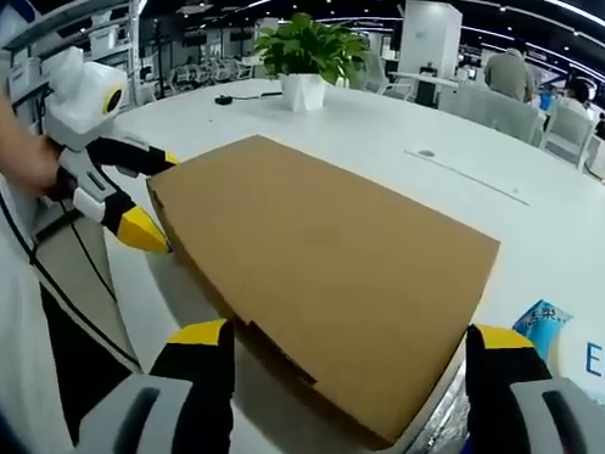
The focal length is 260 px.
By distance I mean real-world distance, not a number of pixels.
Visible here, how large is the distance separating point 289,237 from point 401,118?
30.04 inches

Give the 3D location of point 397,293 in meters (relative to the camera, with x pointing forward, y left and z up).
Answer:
(0.117, -0.046, -0.034)

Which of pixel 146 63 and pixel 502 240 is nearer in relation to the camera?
pixel 502 240

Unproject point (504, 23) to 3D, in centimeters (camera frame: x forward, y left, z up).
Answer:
(287.0, -418.1, 445.0)

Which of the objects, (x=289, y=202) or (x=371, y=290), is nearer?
(x=371, y=290)

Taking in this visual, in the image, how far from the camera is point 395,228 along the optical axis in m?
0.158

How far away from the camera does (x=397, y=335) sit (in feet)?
0.326

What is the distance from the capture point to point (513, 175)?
1.441 ft

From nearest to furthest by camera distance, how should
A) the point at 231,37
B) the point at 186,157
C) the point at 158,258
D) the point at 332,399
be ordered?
the point at 332,399, the point at 158,258, the point at 186,157, the point at 231,37

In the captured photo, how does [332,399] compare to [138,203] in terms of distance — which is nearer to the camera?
[332,399]

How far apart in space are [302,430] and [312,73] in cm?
80.4

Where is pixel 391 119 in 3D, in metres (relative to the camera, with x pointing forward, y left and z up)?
(0.720, -0.272, 0.337)

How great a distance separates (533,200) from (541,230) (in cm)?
12.0

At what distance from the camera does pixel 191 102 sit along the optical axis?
1062 mm

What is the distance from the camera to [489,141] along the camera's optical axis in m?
0.626

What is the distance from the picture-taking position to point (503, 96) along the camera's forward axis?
2.688 ft

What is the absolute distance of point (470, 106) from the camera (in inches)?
38.19

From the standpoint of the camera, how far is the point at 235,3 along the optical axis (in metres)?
4.432

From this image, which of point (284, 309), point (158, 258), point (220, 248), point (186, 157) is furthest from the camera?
point (186, 157)

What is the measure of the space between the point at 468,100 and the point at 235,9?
6.842 meters

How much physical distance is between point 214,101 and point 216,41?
632.7 centimetres

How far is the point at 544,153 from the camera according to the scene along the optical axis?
0.611 m

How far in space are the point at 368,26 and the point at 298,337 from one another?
6995 mm
